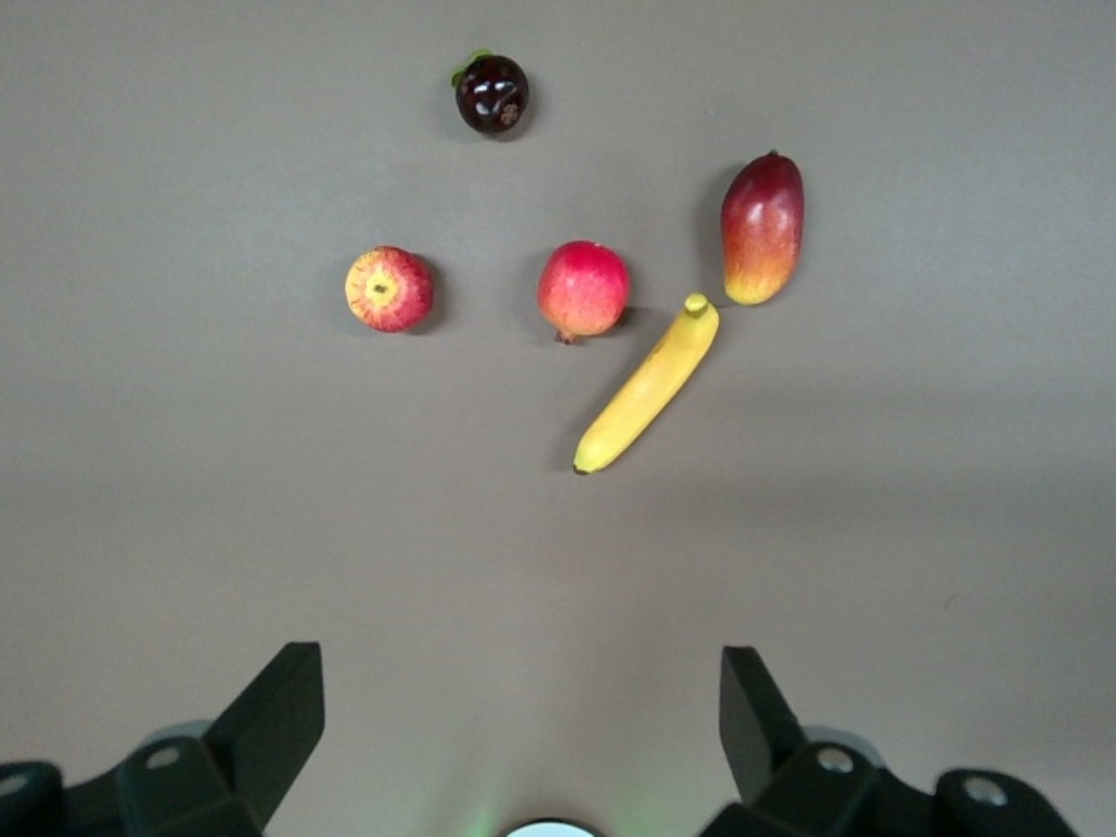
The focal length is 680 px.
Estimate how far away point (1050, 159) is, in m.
0.575
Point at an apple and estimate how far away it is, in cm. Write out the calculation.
Pixel: (389, 286)
Endpoints: (346, 289), (433, 289)
Size in the image = 433 − 346 = 87 px
True size ≈ 7.2 cm
Depth = focal length × true size / size in the image = 680 × 7.2 / 87 = 56.3 cm
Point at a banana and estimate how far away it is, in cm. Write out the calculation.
Pixel: (680, 349)
Endpoints: (584, 473), (712, 305)
Size in the image = √((712 − 584)² + (473 − 305)²) = 211 px
True size ≈ 18.3 cm
Depth = focal length × true size / size in the image = 680 × 18.3 / 211 = 59.0 cm
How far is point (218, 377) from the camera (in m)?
0.647
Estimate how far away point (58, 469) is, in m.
0.670
